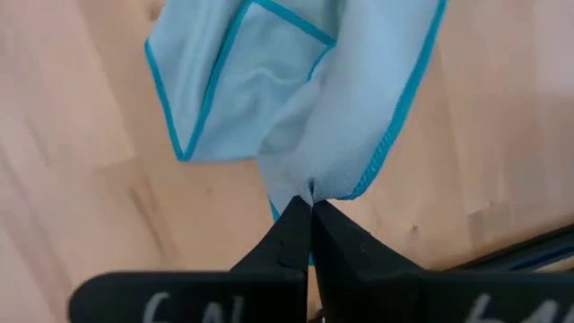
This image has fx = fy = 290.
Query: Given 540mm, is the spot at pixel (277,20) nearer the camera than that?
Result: Yes.
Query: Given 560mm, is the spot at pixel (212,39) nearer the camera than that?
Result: Yes.
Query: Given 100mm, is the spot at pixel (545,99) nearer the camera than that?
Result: No.
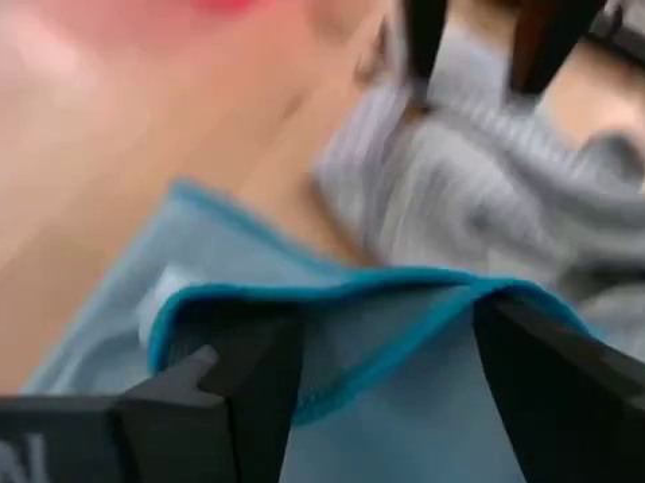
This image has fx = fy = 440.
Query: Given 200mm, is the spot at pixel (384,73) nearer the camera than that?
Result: No.
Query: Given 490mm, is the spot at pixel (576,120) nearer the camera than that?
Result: Yes.
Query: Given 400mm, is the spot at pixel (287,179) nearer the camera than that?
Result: Yes.
